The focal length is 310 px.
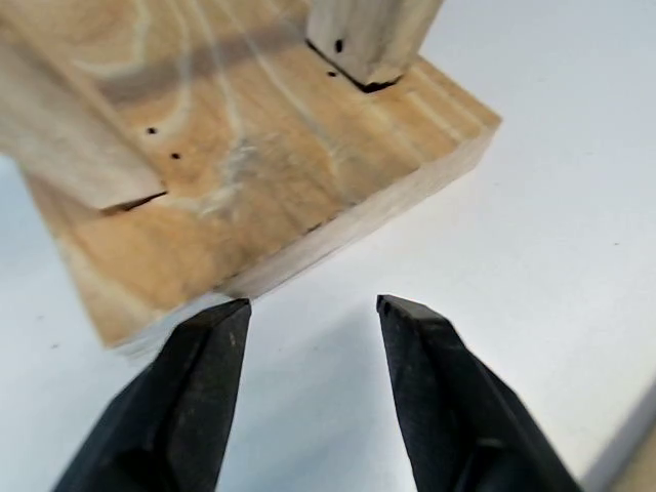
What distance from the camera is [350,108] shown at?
137mm

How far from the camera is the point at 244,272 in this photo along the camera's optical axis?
3.99 inches

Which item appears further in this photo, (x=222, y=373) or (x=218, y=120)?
(x=218, y=120)

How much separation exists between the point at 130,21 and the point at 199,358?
0.563 ft

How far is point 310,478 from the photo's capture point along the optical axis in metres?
0.101

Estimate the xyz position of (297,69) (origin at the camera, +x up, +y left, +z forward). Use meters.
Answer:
(0.094, 0.011, 0.143)

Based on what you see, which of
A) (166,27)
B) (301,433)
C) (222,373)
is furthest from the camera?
(166,27)

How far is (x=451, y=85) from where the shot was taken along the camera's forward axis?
15.0 centimetres

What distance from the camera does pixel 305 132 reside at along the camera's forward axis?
0.426ft

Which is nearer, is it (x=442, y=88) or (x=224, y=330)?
(x=224, y=330)

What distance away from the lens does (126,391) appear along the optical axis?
6.0 centimetres

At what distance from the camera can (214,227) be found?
0.350 feet

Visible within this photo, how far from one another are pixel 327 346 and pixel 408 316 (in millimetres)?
48

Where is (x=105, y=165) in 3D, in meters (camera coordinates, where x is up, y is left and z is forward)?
(0.032, 0.064, 0.091)

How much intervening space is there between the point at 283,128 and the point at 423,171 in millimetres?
61

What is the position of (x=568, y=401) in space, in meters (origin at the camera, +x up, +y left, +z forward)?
(-0.047, -0.092, 0.116)

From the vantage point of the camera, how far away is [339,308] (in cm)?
12.5

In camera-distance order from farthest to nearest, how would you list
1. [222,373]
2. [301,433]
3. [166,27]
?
[166,27], [301,433], [222,373]

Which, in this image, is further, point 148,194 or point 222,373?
point 148,194

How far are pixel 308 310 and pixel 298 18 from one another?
5.82 inches

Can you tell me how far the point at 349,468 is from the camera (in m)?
0.102

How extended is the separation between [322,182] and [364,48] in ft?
0.209

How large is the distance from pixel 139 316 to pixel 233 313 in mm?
32
